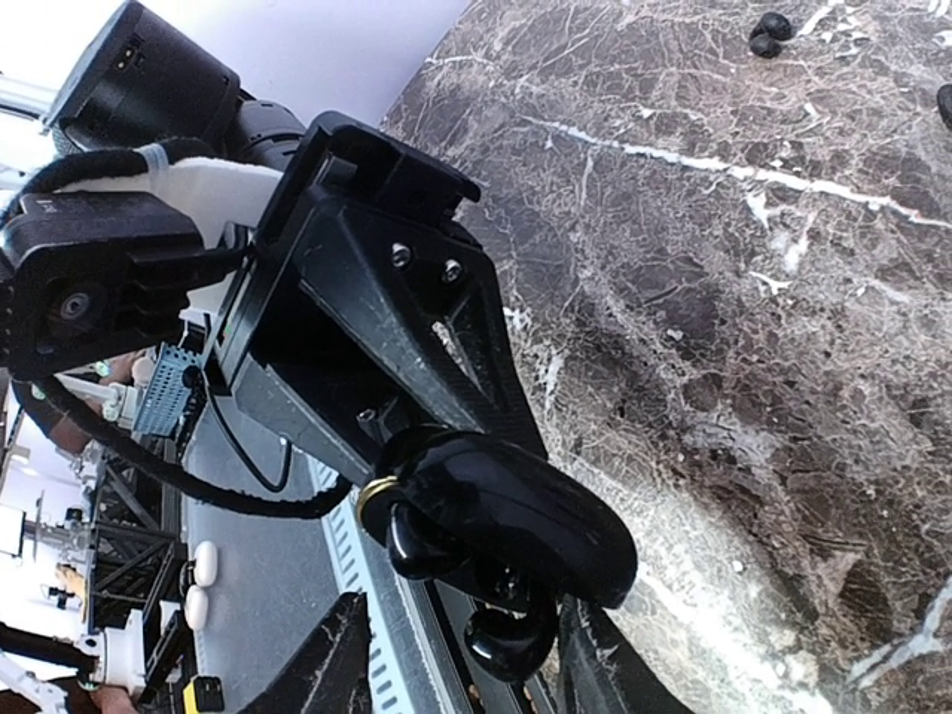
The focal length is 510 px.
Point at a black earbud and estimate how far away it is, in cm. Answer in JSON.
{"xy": [424, 551], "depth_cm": 9.2}
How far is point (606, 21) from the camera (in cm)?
29.3
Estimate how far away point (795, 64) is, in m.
0.18
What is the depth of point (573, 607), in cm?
8.6
